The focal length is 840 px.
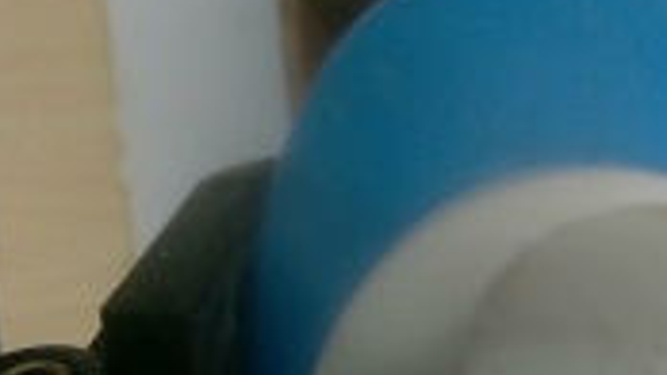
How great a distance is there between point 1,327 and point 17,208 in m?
0.061

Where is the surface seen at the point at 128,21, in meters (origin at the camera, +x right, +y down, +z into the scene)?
(-0.094, -0.078, 0.401)

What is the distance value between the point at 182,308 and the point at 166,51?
1.103 ft

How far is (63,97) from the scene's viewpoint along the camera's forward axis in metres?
0.420

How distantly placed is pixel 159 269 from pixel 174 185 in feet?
1.061

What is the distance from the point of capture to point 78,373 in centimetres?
7.5

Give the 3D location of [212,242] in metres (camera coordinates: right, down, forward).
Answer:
(-0.012, 0.006, 0.088)

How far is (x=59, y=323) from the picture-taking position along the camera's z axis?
431 millimetres

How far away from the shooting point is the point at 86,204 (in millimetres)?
422

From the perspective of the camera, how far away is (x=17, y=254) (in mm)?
435

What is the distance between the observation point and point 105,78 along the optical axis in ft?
1.355

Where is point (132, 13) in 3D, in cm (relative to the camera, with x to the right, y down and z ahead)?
(-9.2, -8.2, 40.0)

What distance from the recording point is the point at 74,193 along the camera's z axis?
1.388ft

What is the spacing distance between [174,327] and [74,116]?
36.5cm

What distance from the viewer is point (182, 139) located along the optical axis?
1.307 ft

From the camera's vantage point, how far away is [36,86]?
1.390ft
